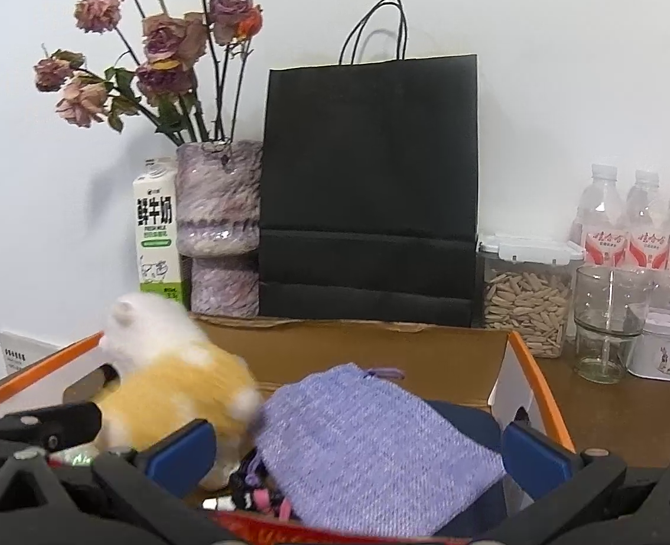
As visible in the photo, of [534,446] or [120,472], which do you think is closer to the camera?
[120,472]

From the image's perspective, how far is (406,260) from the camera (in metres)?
0.477

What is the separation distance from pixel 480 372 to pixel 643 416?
0.549 ft

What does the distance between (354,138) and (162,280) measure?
13.87 inches

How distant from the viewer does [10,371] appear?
3.405 ft

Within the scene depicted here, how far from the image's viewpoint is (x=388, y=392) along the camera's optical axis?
0.867 feet

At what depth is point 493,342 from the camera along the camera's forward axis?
1.092 feet

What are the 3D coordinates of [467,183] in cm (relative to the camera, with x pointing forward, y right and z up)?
(43.4, 13.4, 9.4)

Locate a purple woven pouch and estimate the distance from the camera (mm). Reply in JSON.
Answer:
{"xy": [371, 449], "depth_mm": 224}

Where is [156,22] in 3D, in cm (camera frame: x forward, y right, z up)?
(41.4, -20.4, 28.9)

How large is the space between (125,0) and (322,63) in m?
0.477

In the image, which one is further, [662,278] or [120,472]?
[662,278]

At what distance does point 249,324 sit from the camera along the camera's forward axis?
37.9 centimetres

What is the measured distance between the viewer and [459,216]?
17.51 inches

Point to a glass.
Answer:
[605,325]

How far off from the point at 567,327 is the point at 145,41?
59.3cm

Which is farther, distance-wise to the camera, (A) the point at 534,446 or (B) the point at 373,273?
(B) the point at 373,273

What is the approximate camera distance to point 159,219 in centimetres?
60.5

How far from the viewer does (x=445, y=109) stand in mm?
429
